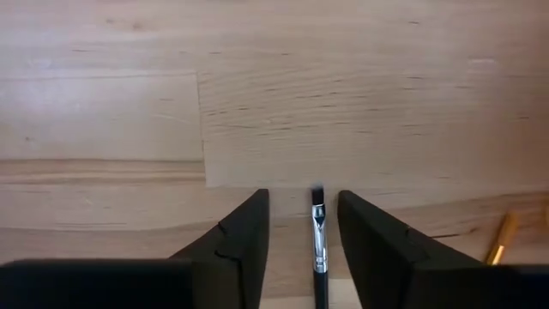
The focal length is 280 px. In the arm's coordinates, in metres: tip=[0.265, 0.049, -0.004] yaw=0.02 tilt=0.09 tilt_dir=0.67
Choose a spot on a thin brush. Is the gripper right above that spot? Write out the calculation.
Thin brush: at (317, 245)
Spot straight below the gripper: (300, 202)
Offset right in the picture ≈ 0.008 m
Offset up in the picture ≈ -0.021 m
Picture right, in the arm's axes = (cos(yaw), sin(yaw)) = (cos(0.02), sin(0.02)) = (1.000, 0.020)
Picture up, in the arm's axes = (-sin(yaw), cos(yaw)) = (-0.020, 1.000)
Move = offset right × picture right + offset up × picture up = 0.008 × (1.000, 0.020) + (-0.021) × (-0.020, 1.000) = (0.008, -0.021) m
Target = tip + move = (0.265, 0.049) + (0.008, -0.021) = (0.273, 0.028) m
Distance to move = √(0.008² + (-0.021)²) = 0.022 m
Lined up (within 0.02 m)? 0.022 ≥ 0.02, so no
